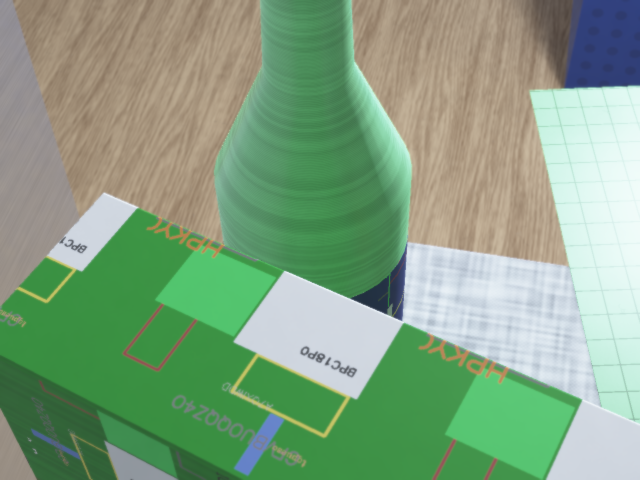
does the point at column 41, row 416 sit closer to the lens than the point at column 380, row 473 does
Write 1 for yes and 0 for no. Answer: 0
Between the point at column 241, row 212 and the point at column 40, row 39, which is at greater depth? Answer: point at column 40, row 39
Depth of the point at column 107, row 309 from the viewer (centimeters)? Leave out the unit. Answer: 23.9
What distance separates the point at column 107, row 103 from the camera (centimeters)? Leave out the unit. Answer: 195.1
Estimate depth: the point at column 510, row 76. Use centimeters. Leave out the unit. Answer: 197.1
